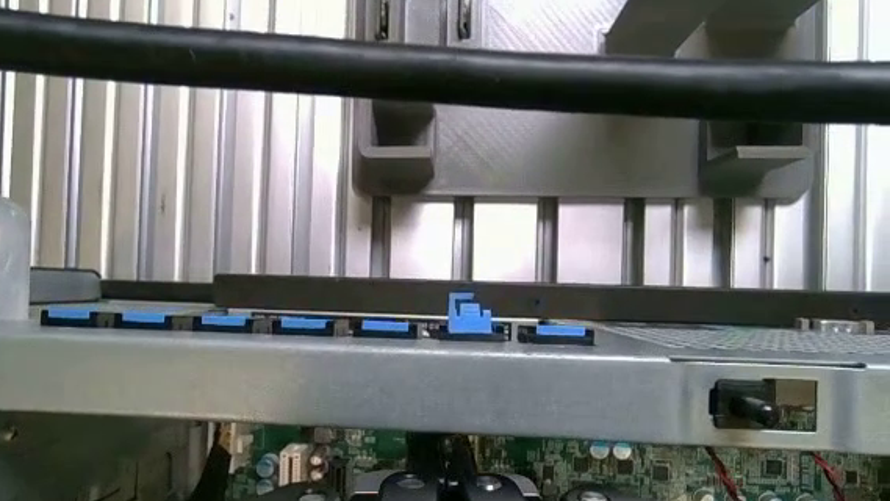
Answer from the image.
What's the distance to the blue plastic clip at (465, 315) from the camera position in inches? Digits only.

6.2

